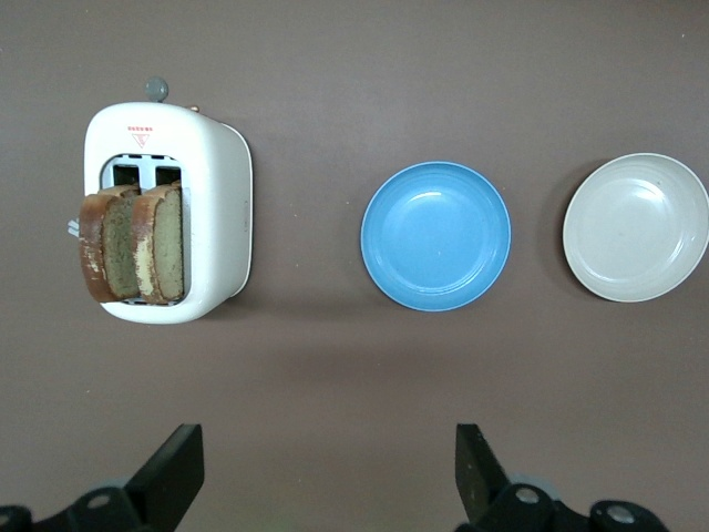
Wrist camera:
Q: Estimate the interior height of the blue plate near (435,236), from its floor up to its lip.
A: 1.6 centimetres
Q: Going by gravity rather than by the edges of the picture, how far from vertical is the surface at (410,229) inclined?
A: 89°
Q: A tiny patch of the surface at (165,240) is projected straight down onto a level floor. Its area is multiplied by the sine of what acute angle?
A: 4°
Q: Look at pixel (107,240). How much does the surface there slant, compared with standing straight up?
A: 1°
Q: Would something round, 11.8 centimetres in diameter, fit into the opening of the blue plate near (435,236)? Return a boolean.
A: True
